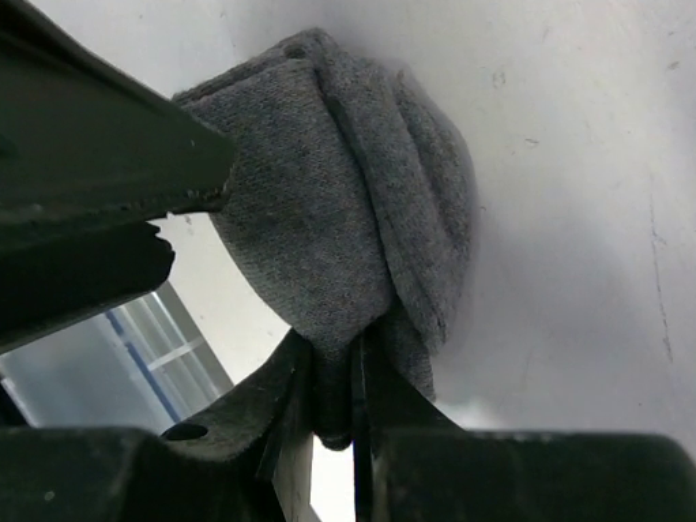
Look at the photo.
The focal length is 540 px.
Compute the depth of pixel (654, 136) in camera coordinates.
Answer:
Around 9.4 centimeters.
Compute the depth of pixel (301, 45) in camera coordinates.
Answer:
Around 12.0 centimeters.
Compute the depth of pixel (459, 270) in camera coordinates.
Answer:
Around 12.9 centimeters.
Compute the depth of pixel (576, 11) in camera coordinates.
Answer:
Around 9.3 centimeters.
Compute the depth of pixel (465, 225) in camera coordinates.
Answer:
Around 12.4 centimeters.
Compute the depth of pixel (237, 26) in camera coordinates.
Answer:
Around 14.9 centimeters.
